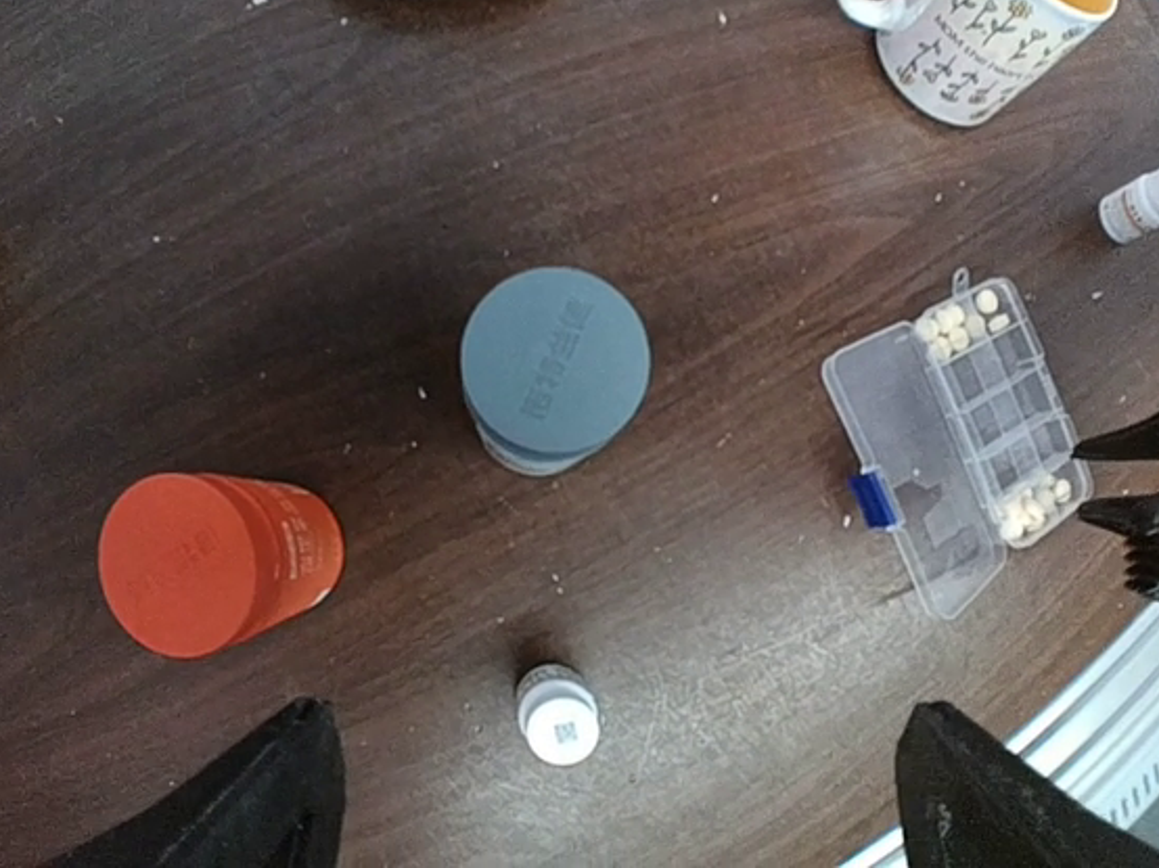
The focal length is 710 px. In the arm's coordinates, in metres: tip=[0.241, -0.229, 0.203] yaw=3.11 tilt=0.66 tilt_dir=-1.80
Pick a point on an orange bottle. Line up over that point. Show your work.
Orange bottle: at (212, 559)
Going straight down, the gripper lands at: (550, 616)
Error right in the image ≈ -0.098 m
Error up in the image ≈ 0.021 m
Image right, in the arm's axes = (cos(yaw), sin(yaw)) = (cos(3.11), sin(3.11)) = (-1.000, 0.032)
Image up, in the arm's axes = (-sin(yaw), cos(yaw)) = (-0.032, -1.000)
Move = error right × image right + error up × image up = -0.098 × (-1.000, 0.032) + 0.021 × (-0.032, -1.000) = (0.097, -0.024) m
Goal = tip + move = (0.241, -0.229) + (0.097, -0.024) = (0.338, -0.253) m
Length of the move = √(0.097² + (-0.024)²) = 0.100 m
Lined up before moving (within 0.02 m)? 0.100 ≥ 0.02, so no
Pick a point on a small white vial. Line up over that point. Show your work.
Small white vial: at (557, 705)
Going straight down, the gripper lands at: (550, 616)
Error right in the image ≈ 0.000 m
Error up in the image ≈ -0.027 m
Image right, in the arm's axes = (cos(yaw), sin(yaw)) = (cos(3.11), sin(3.11)) = (-1.000, 0.032)
Image up, in the arm's axes = (-sin(yaw), cos(yaw)) = (-0.032, -1.000)
Move = error right × image right + error up × image up = 0.000 × (-1.000, 0.032) + (-0.027) × (-0.032, -1.000) = (0.001, 0.027) m
Goal = tip + move = (0.241, -0.229) + (0.001, 0.027) = (0.242, -0.202) m
Length of the move = √(0.001² + 0.027²) = 0.027 m
Lined up before moving (within 0.02 m)? 0.027 ≥ 0.02, so no
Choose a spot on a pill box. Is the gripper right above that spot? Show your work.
Pill box: at (961, 429)
Going straight down, the gripper lands at: (550, 616)
Error right in the image ≈ 0.195 m
Error up in the image ≈ 0.081 m
Image right, in the arm's axes = (cos(yaw), sin(yaw)) = (cos(3.11), sin(3.11)) = (-1.000, 0.032)
Image up, in the arm's axes = (-sin(yaw), cos(yaw)) = (-0.032, -1.000)
Move = error right × image right + error up × image up = 0.195 × (-1.000, 0.032) + 0.081 × (-0.032, -1.000) = (-0.198, -0.075) m
Goal = tip + move = (0.241, -0.229) + (-0.198, -0.075) = (0.043, -0.304) m
Length of the move = √((-0.198)² + (-0.075)²) = 0.212 m
Lined up (within 0.02 m)? 0.212 ≥ 0.02, so no
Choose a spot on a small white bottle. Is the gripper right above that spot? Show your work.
Small white bottle: at (1147, 203)
Going straight down, the gripper lands at: (550, 616)
Error right in the image ≈ 0.338 m
Error up in the image ≈ 0.213 m
Image right, in the arm's axes = (cos(yaw), sin(yaw)) = (cos(3.11), sin(3.11)) = (-1.000, 0.032)
Image up, in the arm's axes = (-sin(yaw), cos(yaw)) = (-0.032, -1.000)
Move = error right × image right + error up × image up = 0.338 × (-1.000, 0.032) + 0.213 × (-0.032, -1.000) = (-0.345, -0.202) m
Goal = tip + move = (0.241, -0.229) + (-0.345, -0.202) = (-0.104, -0.431) m
Length of the move = √((-0.345)² + (-0.202)²) = 0.400 m
Lined up (within 0.02 m)? 0.400 ≥ 0.02, so no
